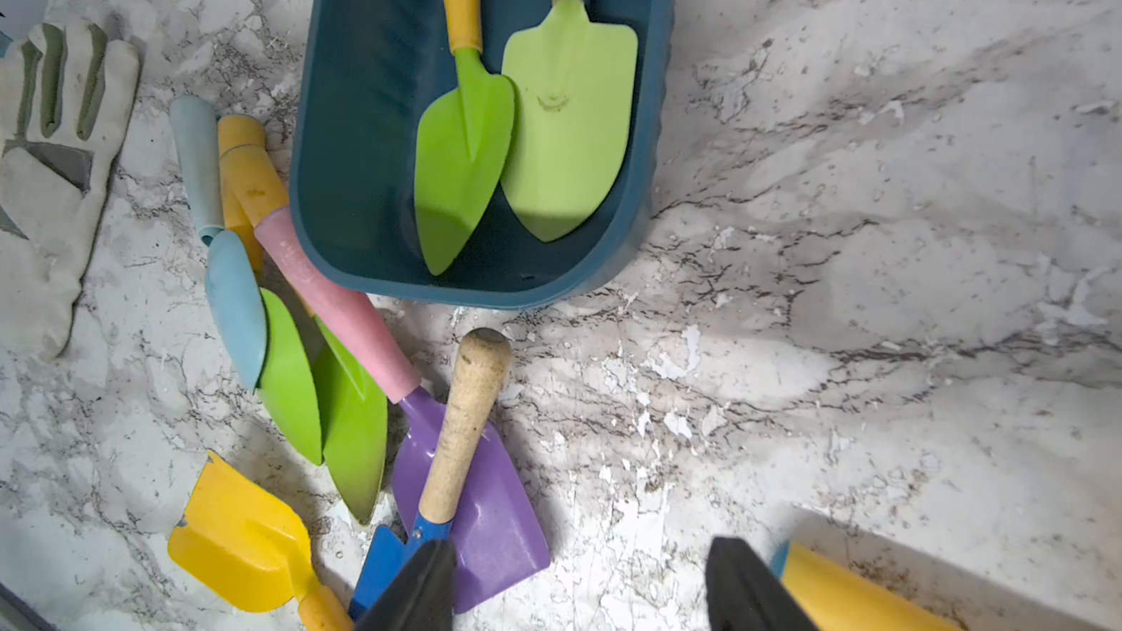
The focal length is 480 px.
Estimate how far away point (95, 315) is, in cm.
37.5
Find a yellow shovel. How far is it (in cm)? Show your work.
Pixel: (239, 538)
Endpoints: (234, 605), (298, 517)
Span in the image = √((298 − 234)² + (605 − 517)²) = 109 px
Physical span ≈ 6.3 cm
Depth = focal length × physical span / span in the image = 480 × 6.3 / 109 = 27.7 cm
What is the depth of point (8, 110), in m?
0.413
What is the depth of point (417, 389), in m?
0.238
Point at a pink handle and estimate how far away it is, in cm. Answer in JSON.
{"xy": [344, 310], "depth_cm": 21.9}
